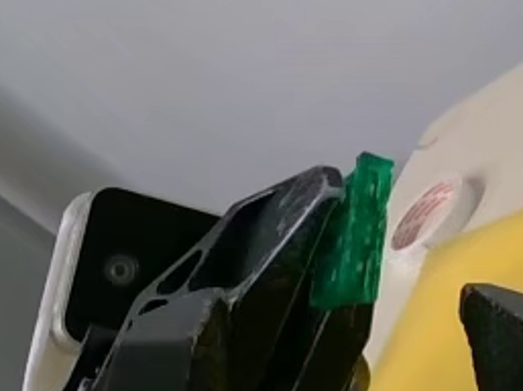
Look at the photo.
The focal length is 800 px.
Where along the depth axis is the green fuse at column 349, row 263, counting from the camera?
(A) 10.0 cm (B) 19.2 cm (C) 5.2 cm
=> (A) 10.0 cm
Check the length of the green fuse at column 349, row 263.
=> 1.9 cm
